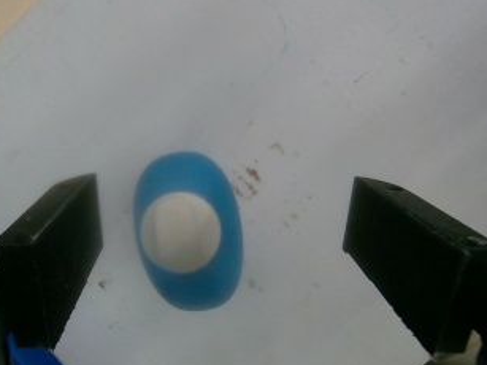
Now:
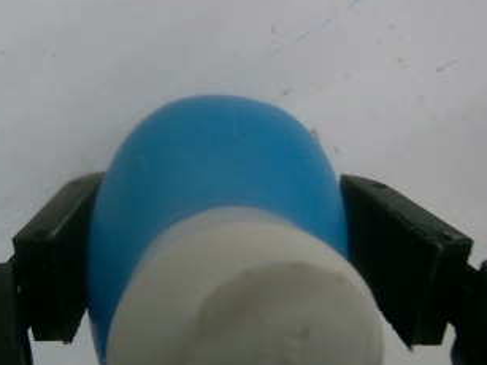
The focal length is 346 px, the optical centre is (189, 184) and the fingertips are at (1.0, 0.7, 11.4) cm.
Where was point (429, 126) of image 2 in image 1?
[359, 121]
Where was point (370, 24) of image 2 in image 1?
[297, 64]
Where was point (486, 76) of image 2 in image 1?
[392, 77]
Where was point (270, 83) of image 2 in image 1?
[238, 120]
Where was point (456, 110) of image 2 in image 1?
[376, 105]
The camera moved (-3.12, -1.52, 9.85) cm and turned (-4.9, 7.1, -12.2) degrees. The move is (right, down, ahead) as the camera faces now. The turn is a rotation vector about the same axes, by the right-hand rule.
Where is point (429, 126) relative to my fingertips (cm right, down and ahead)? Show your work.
In image 1: (359, 121)
Lens distortion: small
Corrected for the turn = (359, 121) rotated by (4.9, -7.1, 12.2) degrees = (323, 126)
Shift in x = 323 - 429 = -106 px
Pixels from centre = 323 - 189 = 134 px
Depth = (focal length · move right - pixels from centre · move ahead) / shift = (346 · (-3.12) - 134 · 9.85) / (-106) = (-1079.52 - 1319.9) / (-106) = -2399.42 / (-106) = 22.6 cm
Right of the camera ≈ 15.9 cm
Down from the camera ≈ -3.9 cm
Offset = (right, down, depth) - fingertips = (15.9, -3.9, 22.6) - (1.0, 0.7, 11.4) = (14.9, -4.6, 11.2) cm
If I closed now, would that point be between the fingertips? no
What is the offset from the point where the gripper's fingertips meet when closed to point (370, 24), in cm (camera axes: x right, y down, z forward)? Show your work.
In image 1: (297, 64)
Lens distortion: small
Corrected for the turn = (297, 64) rotated by (4.9, -7.1, 12.2) degrees = (280, 56)
Shift in x = 280 - 370 = -90 px
Pixels from centre = 280 - 189 = 91 px
Depth = (focal length · move right - pixels from centre · move ahead) / shift = (346 · (-3.12) - 91 · 9.85) / (-90) = (-1079.52 - 896.35) / (-90) = -1975.87 / (-90) = 22.0 cm
Right of the camera ≈ 11.7 cm
Down from the camera ≈ -10.3 cm
Offset = (right, down, depth) - fingertips = (11.7, -10.3, 22.0) - (1.0, 0.7, 11.4) = (10.7, -11.0, 10.6) cm
If I closed now, would that point be between the fingertips? no
